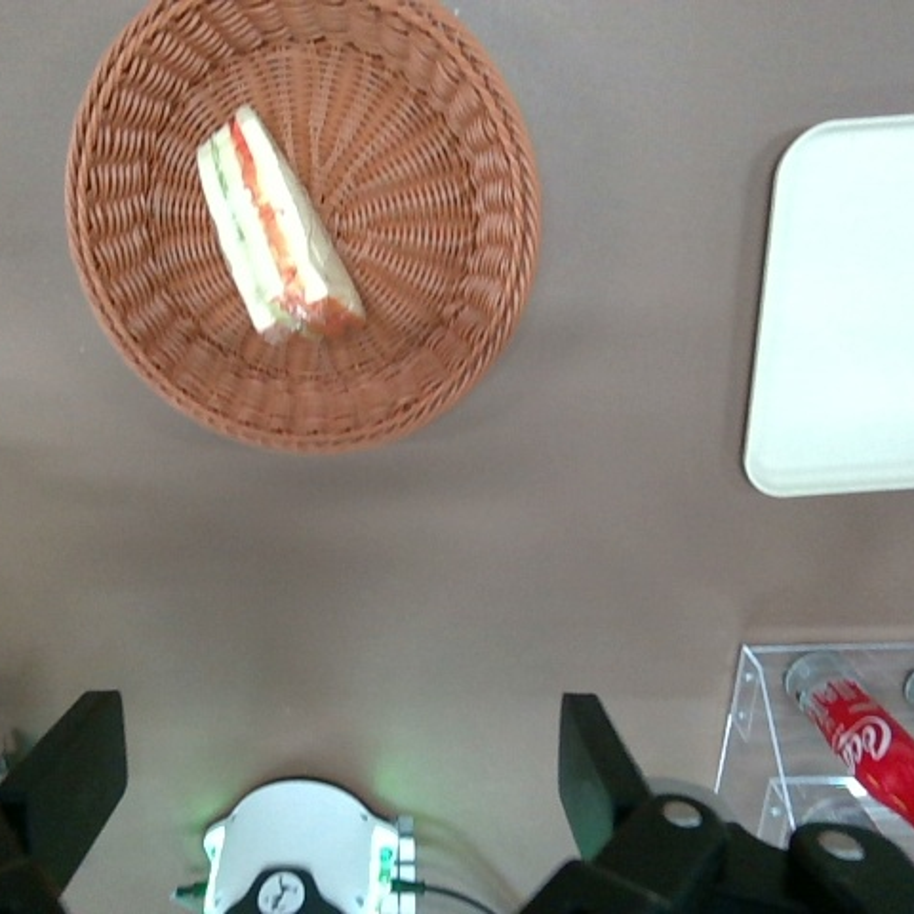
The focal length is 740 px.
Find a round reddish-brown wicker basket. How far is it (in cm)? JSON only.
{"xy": [437, 307], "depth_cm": 51.4}
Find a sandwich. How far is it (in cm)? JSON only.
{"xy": [275, 229], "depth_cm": 41.6}
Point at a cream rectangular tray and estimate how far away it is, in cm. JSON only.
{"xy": [894, 307], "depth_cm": 52.5}
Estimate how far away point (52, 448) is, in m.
0.572
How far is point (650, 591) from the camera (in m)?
0.618
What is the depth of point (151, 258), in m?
0.504
